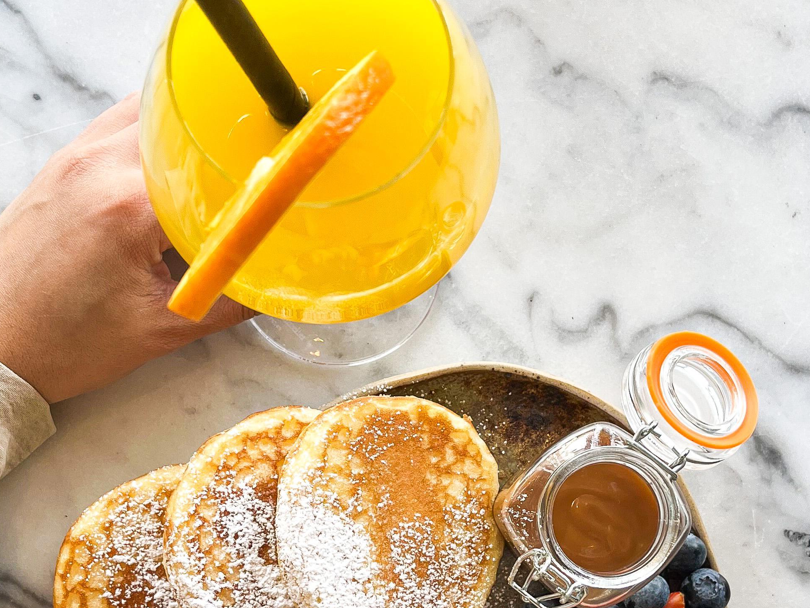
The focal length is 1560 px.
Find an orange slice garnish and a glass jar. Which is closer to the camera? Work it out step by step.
Orange slice garnish: at (279, 183), depth ≈ 40.4 cm
Glass jar: at (650, 447), depth ≈ 57.5 cm
Depths: 40.4 < 57.5
Answer: orange slice garnish
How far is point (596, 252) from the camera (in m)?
0.612
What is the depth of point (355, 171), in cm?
45.5
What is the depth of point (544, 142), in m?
0.612
